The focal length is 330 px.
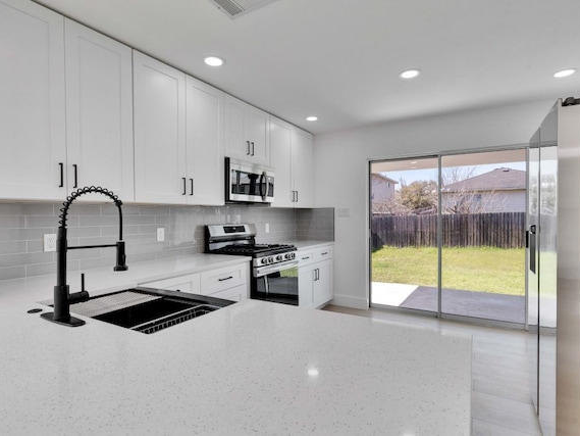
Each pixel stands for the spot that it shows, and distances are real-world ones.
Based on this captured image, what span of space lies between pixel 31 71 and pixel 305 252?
291cm

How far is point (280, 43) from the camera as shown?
2209mm

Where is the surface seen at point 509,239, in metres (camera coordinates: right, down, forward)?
(2.42, 0.24, 3.62)

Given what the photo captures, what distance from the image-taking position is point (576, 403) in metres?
1.42

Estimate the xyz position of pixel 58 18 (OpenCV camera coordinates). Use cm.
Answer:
(-130, -112, 186)

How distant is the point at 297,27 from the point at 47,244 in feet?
6.78

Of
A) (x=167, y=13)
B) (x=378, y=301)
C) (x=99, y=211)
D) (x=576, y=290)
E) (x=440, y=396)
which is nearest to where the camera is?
(x=440, y=396)

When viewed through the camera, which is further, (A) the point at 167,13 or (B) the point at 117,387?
(A) the point at 167,13

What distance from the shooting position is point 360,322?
44.8 inches

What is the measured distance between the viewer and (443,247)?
13.0ft

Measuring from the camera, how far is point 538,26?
6.52ft

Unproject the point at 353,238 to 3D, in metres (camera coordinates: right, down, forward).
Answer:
(0.86, 0.28, 4.50)

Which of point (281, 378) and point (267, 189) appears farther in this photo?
point (267, 189)

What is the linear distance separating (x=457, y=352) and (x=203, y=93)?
2.69m

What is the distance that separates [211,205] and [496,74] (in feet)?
8.79

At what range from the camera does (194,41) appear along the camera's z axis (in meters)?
2.19

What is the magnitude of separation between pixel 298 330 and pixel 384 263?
3.58m

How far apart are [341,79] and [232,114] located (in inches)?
42.1

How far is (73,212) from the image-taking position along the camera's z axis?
227cm

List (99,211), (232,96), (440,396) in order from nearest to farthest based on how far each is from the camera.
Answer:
(440,396) → (99,211) → (232,96)

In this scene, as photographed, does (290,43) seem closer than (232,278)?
Yes

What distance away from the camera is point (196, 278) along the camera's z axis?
7.80 ft

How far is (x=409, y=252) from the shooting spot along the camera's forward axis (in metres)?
4.19
